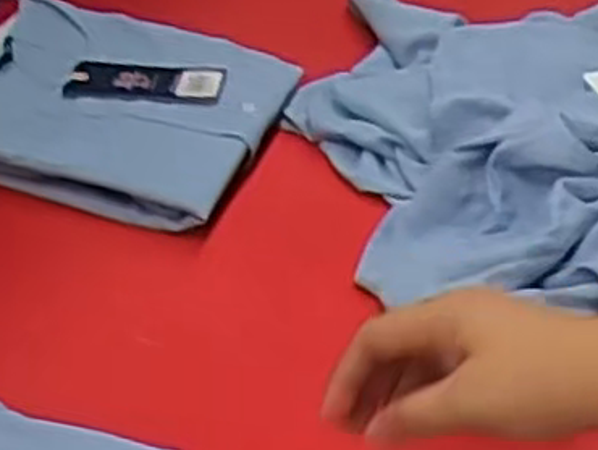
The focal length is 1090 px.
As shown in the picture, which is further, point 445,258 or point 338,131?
point 338,131

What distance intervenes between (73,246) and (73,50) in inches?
7.64

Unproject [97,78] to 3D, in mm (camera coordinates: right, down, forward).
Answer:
(-158, -115, 869)

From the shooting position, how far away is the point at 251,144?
32.04 inches

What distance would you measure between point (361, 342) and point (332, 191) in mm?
304

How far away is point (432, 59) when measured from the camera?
889 millimetres

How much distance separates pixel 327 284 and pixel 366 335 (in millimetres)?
213

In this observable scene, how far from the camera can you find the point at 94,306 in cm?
73.5

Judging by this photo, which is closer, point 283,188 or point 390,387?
point 390,387

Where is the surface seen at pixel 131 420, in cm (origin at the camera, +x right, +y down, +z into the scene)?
(-10.3, 12.0, 67.4)

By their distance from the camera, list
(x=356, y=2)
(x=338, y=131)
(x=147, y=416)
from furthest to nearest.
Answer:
1. (x=356, y=2)
2. (x=338, y=131)
3. (x=147, y=416)

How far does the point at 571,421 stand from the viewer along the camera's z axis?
0.475m

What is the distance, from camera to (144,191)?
776 mm

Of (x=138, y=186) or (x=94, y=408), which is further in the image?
(x=138, y=186)

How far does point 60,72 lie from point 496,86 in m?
0.342

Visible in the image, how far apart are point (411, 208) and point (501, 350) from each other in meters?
0.309

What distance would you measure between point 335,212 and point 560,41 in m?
0.265

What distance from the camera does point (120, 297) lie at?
0.733 metres

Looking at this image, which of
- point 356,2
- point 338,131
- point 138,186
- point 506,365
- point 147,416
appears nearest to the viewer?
point 506,365

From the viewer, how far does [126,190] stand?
778 mm

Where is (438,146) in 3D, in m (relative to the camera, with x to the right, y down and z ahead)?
(0.104, -0.058, 0.817)

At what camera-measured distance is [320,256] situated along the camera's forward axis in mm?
752

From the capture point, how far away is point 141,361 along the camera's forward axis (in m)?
0.696
